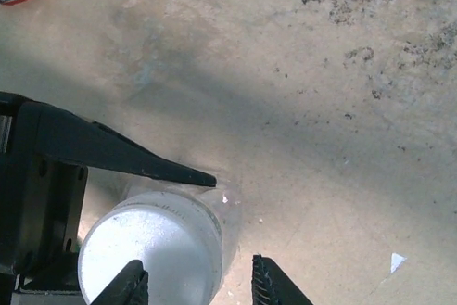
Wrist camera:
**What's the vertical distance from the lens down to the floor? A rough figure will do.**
about 267 mm

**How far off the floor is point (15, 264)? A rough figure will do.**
about 122 mm

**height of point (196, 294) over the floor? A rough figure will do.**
about 167 mm

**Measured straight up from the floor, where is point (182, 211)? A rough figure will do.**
about 162 mm

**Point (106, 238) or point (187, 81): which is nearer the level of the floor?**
point (187, 81)

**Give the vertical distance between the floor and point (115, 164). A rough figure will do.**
about 115 mm

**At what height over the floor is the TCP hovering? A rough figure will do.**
about 168 mm

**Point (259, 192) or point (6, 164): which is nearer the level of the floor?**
point (259, 192)

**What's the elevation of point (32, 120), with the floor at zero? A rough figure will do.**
about 124 mm

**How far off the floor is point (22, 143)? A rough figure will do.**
about 124 mm

